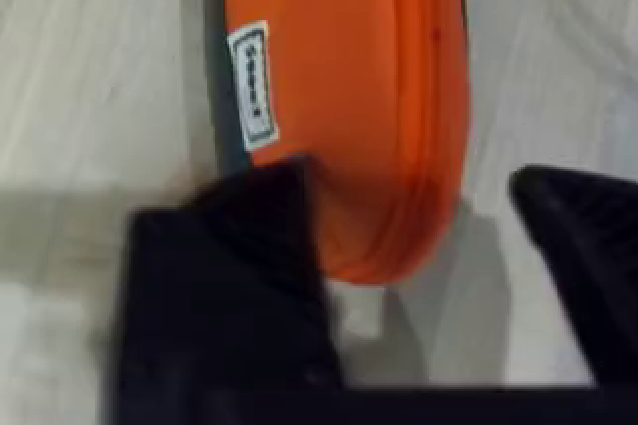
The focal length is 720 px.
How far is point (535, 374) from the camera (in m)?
0.267
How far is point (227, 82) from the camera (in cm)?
26.6
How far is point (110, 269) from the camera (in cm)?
24.7
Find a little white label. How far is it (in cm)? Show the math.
Pixel: (247, 40)
Endpoints: (247, 27), (259, 148)
Apparent span = √((259 − 247)² + (148 − 27)²) = 122 px
Physical span ≈ 3.9 cm
Depth = focal length × physical span ÷ apparent span = 720 × 3.9 ÷ 122 = 23.0 cm
